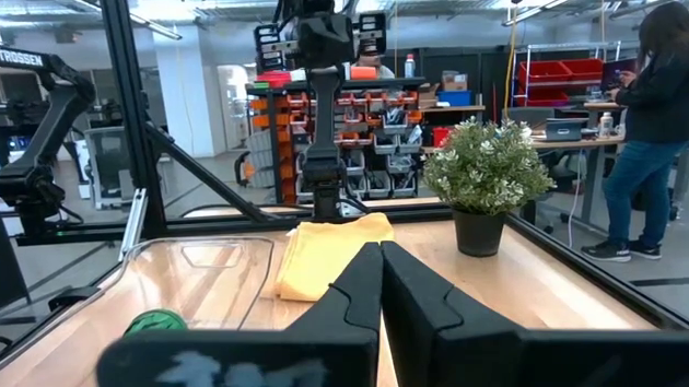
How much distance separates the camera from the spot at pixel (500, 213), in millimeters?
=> 535 millimeters
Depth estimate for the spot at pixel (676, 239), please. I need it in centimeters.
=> 250.2 centimeters
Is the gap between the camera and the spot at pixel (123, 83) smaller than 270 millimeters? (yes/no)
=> no
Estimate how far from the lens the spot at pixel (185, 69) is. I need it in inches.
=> 181.5 inches
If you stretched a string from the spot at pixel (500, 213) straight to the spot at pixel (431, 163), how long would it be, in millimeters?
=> 129 millimeters
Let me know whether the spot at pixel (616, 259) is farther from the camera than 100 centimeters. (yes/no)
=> yes
